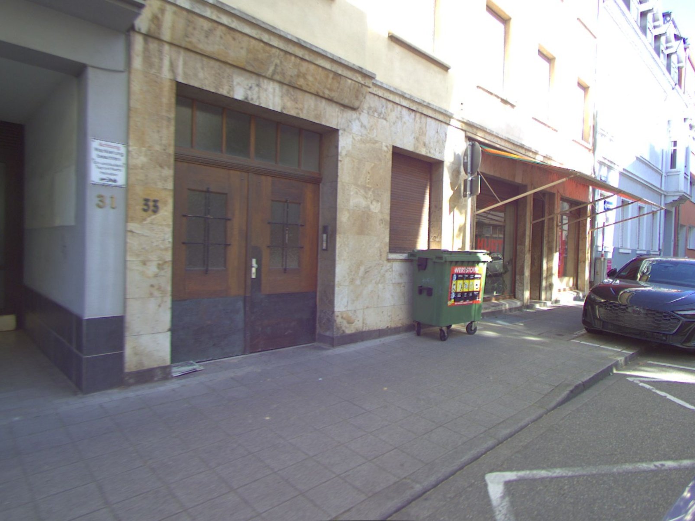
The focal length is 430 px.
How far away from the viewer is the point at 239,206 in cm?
534

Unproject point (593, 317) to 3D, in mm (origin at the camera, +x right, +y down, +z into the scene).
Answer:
(4136, 916, 7072)

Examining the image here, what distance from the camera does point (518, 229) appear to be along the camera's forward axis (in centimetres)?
1000

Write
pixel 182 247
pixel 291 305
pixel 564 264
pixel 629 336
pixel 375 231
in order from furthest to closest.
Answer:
pixel 564 264 > pixel 629 336 > pixel 375 231 > pixel 291 305 > pixel 182 247

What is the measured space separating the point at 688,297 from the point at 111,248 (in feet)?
24.7

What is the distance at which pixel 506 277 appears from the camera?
10287 millimetres

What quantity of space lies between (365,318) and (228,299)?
2.02 metres

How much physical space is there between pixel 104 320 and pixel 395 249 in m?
4.36

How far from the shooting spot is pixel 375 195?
251 inches

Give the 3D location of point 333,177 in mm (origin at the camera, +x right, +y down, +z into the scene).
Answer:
(-187, -1102, 5935)

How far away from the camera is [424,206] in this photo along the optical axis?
760 centimetres

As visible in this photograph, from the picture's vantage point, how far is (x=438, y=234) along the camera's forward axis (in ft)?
25.1

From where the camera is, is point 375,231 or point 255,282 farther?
point 375,231

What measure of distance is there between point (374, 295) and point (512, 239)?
208 inches

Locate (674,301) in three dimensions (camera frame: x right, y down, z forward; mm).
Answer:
(4841, 594, 6165)

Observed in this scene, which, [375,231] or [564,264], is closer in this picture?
[375,231]

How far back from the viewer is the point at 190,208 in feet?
16.2

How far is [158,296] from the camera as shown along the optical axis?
4.32m

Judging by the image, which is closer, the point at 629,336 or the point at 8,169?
the point at 8,169

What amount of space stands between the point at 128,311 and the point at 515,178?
8.06 m

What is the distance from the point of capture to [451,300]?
641cm

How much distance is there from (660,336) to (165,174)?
6963 mm

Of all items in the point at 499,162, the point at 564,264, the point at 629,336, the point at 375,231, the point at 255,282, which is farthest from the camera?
the point at 564,264
